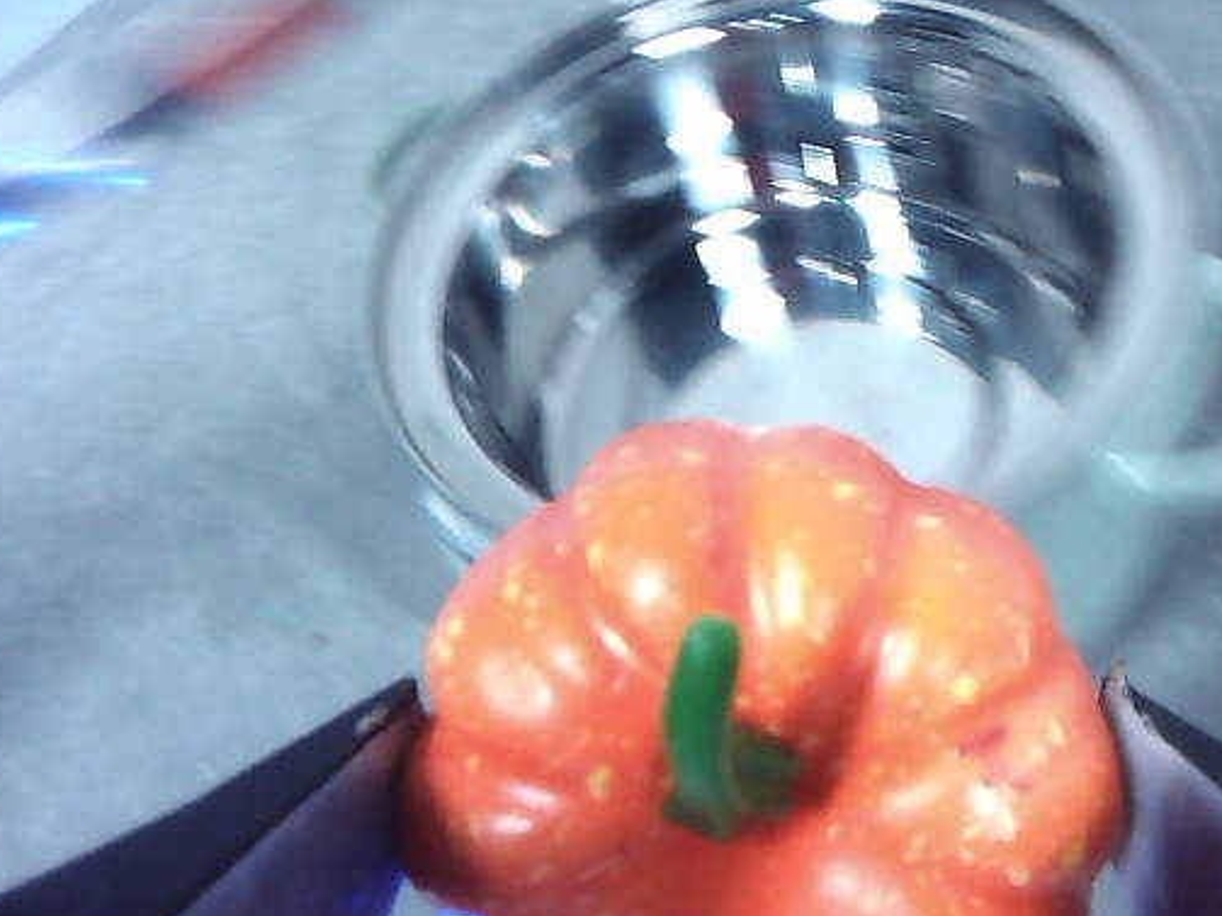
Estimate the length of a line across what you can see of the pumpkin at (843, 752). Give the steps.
Real size ≈ 6.6 cm
Edge pixels: (416, 749), (1116, 755)
Apparent size = √((1116 − 416)² + (755 − 749)²) = 700 px
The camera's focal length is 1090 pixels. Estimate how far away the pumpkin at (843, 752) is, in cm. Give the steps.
Distance = focal length × real size / apparent size = 1090 × 6.6 / 700 = 10.3 cm
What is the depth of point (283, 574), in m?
0.447
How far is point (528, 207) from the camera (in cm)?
38.8
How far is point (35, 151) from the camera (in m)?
0.645
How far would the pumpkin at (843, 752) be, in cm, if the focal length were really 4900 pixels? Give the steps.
Distance = focal length × real size / apparent size = 4900 × 6.6 / 700 = 46.2 cm
